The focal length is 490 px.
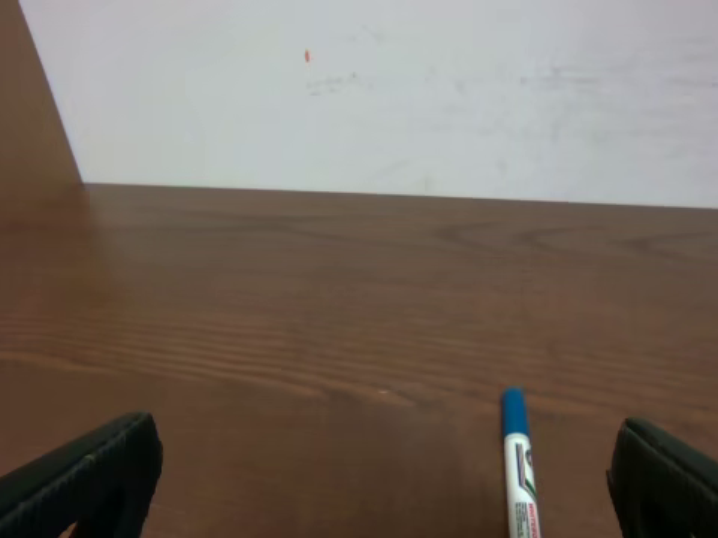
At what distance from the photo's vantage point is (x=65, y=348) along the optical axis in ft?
1.30

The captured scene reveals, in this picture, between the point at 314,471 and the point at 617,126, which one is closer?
the point at 314,471

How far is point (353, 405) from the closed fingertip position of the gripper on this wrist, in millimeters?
235

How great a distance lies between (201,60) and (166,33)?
50 millimetres

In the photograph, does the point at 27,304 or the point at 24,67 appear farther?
the point at 24,67

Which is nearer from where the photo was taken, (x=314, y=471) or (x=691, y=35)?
(x=314, y=471)

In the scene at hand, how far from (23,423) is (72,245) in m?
0.29

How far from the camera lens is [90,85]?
662 mm

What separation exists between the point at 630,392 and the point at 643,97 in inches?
13.78

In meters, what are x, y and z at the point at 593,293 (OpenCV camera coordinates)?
(0.207, 0.022, 0.418)

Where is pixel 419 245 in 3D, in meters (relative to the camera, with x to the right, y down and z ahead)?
(0.064, -0.024, 0.508)

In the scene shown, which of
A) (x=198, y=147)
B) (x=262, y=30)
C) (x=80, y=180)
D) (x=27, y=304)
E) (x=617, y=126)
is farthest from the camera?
(x=80, y=180)

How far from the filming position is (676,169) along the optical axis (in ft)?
1.75

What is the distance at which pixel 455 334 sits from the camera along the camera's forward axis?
0.38m

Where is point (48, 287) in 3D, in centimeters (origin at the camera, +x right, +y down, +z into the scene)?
(-30.0, 1.8, 48.1)

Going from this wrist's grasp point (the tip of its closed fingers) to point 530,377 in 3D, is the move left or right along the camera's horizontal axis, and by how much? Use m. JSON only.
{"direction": "right", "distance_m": 0.117}

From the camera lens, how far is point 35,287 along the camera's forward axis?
483 millimetres

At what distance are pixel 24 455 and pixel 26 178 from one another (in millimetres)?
476

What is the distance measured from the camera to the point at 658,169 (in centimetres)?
53.9

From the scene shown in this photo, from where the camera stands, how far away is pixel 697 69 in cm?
48.1

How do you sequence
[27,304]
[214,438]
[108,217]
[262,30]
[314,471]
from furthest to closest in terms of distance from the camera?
[108,217] > [262,30] > [27,304] > [214,438] > [314,471]

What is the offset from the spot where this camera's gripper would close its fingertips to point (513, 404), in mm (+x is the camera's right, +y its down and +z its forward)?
(93, 50, 201)

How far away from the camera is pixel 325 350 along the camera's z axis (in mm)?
375

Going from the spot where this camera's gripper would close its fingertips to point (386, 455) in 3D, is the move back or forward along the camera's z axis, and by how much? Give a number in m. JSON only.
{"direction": "forward", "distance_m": 0.193}

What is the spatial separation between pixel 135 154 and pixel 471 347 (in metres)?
0.57

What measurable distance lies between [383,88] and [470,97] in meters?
0.10

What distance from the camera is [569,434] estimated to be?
0.29 m
